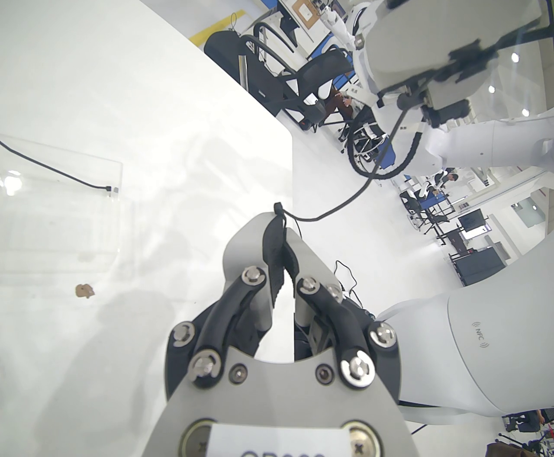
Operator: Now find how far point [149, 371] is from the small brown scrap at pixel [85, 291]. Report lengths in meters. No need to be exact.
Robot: About 0.09 m
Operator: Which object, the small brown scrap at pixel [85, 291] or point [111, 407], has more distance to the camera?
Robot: The small brown scrap at pixel [85, 291]
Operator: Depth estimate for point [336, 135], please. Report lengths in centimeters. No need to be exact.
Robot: About 383 cm
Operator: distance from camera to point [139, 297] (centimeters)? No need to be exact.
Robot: About 19 cm
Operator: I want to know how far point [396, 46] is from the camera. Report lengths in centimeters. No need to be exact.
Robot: About 8 cm
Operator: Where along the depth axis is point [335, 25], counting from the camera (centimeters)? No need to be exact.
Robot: About 187 cm
